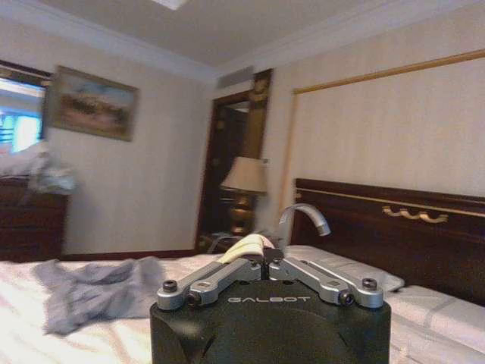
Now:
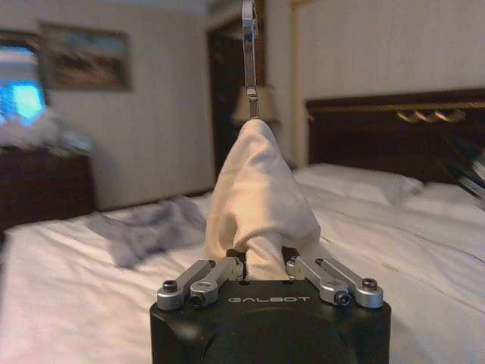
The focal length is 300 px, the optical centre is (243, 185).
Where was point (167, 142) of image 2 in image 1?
[154, 196]
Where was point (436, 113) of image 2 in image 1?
[419, 212]
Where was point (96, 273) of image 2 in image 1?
[16, 335]
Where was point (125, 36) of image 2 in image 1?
[136, 91]
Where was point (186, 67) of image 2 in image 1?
[187, 129]
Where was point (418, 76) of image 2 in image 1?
[405, 174]
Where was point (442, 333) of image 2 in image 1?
out of view
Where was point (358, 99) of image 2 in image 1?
[345, 186]
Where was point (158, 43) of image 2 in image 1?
[165, 103]
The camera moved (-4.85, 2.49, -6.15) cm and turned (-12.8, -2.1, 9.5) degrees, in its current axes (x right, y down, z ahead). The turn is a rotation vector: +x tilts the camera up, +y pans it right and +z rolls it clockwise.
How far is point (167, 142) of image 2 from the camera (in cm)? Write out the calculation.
Match in image 1: (154, 196)
Lens distortion: small
Corrected for the turn = (154, 196) rotated by (12.8, 2.1, -9.5) degrees = (162, 143)
Parallax in x = 162 - 167 = -5 px, too small to triangulate
Depth by eye ≈ 369.5 cm
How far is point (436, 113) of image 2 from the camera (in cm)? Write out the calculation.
Match in image 1: (419, 212)
Lens distortion: small
Corrected for the turn = (419, 212) rotated by (12.8, 2.1, -9.5) degrees = (434, 113)
Parallax in x = 434 - 436 = -2 px, too small to triangulate
Depth by eye ≈ 173.1 cm
